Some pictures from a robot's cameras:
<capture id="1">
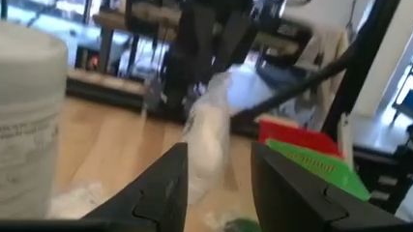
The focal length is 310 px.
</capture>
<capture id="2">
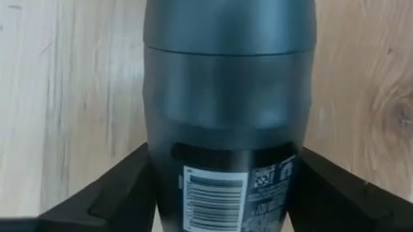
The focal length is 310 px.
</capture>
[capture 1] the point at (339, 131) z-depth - 69cm
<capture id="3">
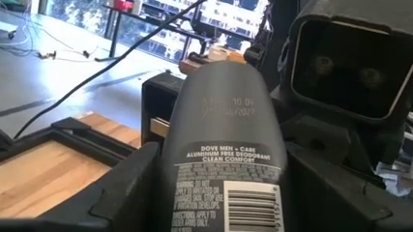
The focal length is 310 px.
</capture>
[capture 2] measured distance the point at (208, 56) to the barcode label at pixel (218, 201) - 4cm
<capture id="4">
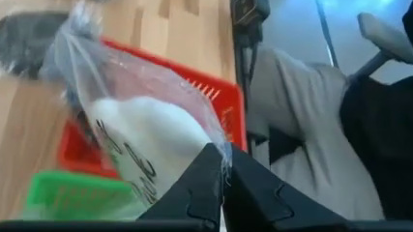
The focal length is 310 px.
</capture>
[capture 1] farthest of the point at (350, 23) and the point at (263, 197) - The point at (350, 23)
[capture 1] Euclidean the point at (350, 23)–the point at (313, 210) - 452cm
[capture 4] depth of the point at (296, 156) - 78cm
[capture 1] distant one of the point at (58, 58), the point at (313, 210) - The point at (58, 58)
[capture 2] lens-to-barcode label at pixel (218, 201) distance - 8cm
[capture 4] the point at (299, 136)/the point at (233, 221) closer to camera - The point at (233, 221)
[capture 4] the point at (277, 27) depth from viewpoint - 210cm
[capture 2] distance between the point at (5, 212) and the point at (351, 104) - 13cm
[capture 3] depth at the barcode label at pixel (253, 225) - 7cm
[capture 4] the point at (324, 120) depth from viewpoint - 80cm
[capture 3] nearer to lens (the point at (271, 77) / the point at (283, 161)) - The point at (283, 161)
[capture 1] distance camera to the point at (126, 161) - 50cm
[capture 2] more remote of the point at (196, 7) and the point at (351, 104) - The point at (351, 104)
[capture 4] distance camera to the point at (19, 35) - 28cm
